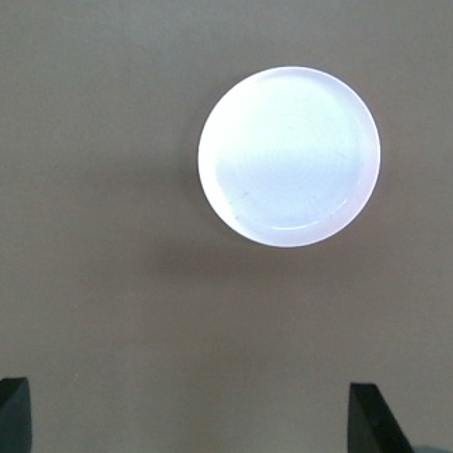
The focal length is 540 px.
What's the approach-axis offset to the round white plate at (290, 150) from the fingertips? 40.4 cm from the fingertips.
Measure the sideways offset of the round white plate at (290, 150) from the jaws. I'd say 7.7 cm right.
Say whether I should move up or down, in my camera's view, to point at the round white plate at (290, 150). Camera frame says up.
